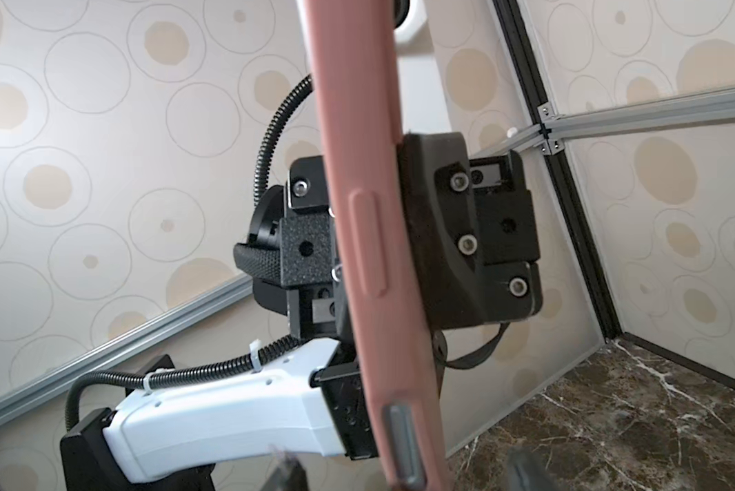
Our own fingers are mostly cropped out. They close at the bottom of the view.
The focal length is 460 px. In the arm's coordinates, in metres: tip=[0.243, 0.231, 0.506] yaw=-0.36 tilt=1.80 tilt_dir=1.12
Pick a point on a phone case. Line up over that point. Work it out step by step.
Phone case: at (362, 162)
Where the gripper would land: (409, 480)
Error right in the picture ≈ 0.016 m (measured in the arm's xy plane; from this camera angle, the point appears left of the landing spot)
Error up in the picture ≈ -0.010 m (measured in the arm's xy plane; from this camera angle, the point appears above the landing spot)
Picture right, in the arm's axes = (cos(yaw), sin(yaw)) = (cos(-0.36), sin(-0.36)) = (0.936, -0.352)
Picture up, in the arm's axes = (-sin(yaw), cos(yaw)) = (0.352, 0.936)
Move = error right × picture right + error up × picture up = 0.016 × (0.936, -0.352) + (-0.010) × (0.352, 0.936) = (0.011, -0.015) m
Target = tip + move = (0.243, 0.231) + (0.011, -0.015) = (0.254, 0.216) m
Distance to move = √(0.011² + (-0.015)²) = 0.019 m
Lined up before the move (within 0.02 m)? 0.019 < 0.02, so yes
